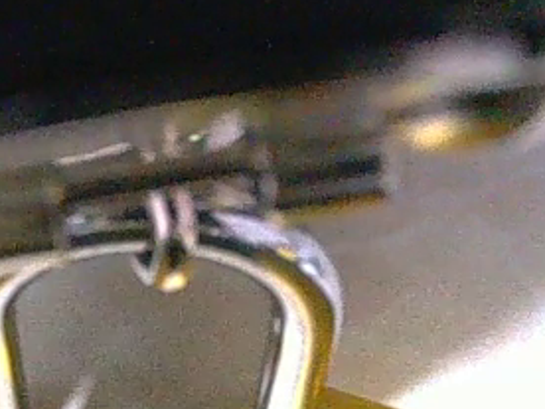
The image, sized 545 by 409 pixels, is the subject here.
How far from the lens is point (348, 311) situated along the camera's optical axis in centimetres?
10.1

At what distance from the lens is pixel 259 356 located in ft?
0.325

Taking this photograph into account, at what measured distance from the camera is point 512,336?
0.344 feet

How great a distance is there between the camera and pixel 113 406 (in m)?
0.096

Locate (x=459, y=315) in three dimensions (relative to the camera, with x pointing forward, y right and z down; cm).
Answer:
(10.3, 2.3, 1.4)

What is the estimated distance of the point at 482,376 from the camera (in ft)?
0.343

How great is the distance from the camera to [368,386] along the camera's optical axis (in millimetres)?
102

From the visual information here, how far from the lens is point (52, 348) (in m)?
0.094

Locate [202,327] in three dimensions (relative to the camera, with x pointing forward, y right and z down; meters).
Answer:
(0.098, -0.009, 0.015)

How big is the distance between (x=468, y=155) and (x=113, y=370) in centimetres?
5.2

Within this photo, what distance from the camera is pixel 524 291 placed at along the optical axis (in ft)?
0.344

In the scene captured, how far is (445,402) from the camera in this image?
10.4cm

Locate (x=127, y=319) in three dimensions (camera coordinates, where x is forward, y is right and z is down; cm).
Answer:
(9.6, -1.8, 1.4)

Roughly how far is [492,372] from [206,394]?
0.036 m
